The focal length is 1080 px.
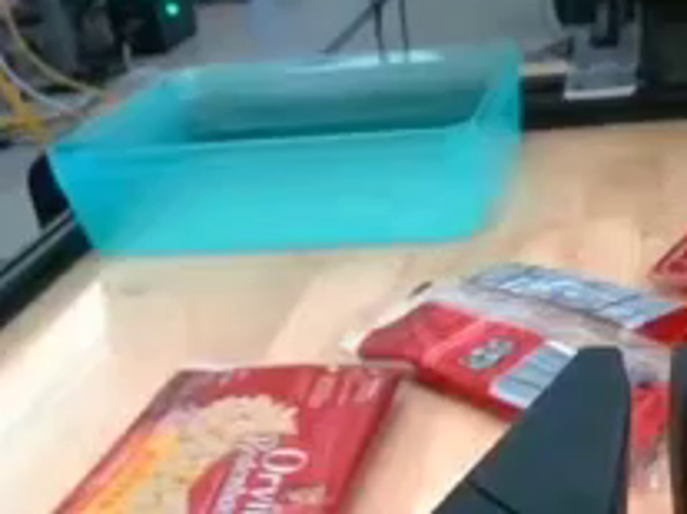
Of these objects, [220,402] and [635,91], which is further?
[635,91]

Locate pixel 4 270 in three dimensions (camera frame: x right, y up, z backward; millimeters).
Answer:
(-178, -6, -630)

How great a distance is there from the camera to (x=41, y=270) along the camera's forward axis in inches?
25.41

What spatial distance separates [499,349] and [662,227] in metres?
0.159

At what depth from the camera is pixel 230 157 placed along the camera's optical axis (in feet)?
2.004

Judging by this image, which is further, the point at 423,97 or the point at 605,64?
the point at 605,64

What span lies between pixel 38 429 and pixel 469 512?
45.2 cm

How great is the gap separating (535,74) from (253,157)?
10.59 inches

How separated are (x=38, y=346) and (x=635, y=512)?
1.085ft

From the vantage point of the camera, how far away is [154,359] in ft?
1.761

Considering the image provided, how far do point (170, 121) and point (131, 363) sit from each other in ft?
0.850

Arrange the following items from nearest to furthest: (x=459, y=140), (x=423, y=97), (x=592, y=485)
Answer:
(x=592, y=485) < (x=459, y=140) < (x=423, y=97)

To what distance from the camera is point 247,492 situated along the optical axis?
40.5cm

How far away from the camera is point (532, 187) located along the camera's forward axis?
0.647 meters

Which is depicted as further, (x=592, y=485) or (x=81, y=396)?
(x=81, y=396)

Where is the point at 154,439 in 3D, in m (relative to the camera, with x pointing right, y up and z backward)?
(-0.071, -0.071, -0.448)

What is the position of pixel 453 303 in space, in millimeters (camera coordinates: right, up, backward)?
(53, -22, -505)

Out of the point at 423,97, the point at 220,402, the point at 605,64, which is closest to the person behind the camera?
the point at 220,402

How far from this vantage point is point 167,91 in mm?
763

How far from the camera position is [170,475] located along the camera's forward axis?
0.424 metres

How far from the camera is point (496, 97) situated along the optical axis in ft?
2.032

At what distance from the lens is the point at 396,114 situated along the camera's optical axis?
713mm
